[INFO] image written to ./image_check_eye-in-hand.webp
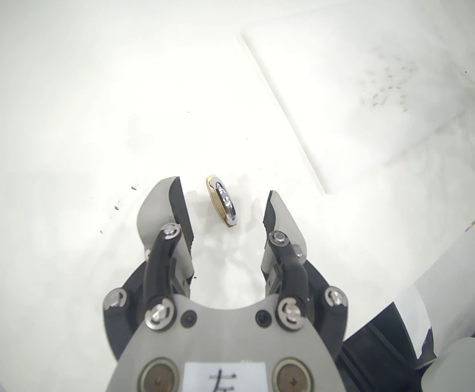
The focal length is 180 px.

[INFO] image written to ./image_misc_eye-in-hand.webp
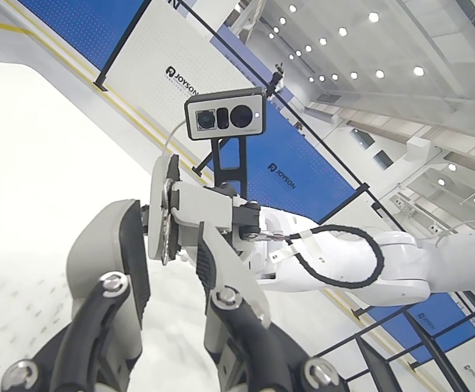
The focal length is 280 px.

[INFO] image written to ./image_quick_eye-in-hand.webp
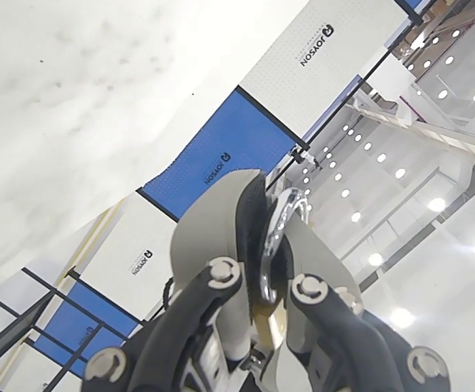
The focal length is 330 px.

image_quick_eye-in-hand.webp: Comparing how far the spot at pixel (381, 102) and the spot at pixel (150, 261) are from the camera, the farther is the spot at pixel (381, 102).
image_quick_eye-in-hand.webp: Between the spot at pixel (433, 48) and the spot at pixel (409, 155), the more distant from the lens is the spot at pixel (433, 48).
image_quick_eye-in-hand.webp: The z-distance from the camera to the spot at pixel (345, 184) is 1232 cm.
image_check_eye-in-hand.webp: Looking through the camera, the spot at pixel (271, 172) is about 18 cm away.
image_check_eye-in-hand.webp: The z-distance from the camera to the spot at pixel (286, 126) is 19 cm.
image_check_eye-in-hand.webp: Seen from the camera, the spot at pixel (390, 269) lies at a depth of 21 cm.
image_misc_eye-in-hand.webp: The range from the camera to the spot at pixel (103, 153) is 52 cm.
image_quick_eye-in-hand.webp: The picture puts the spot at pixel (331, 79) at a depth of 291 cm.
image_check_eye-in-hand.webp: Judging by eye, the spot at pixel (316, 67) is 19 cm from the camera.
